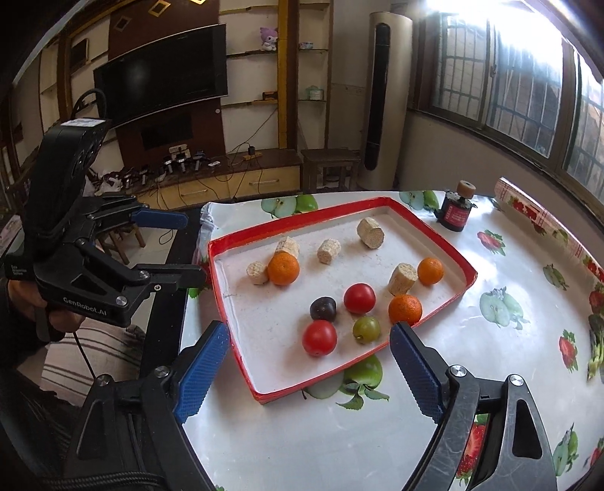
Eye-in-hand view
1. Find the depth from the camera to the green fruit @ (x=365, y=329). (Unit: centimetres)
20.5 centimetres
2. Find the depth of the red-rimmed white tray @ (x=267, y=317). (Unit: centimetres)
23.4 centimetres
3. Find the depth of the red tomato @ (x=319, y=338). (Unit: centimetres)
19.1 centimetres
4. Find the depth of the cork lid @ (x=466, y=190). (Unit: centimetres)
31.7 centimetres
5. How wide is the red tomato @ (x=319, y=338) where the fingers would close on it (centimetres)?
3.0 centimetres
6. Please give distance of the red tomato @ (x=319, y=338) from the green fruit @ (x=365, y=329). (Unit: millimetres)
46 millimetres
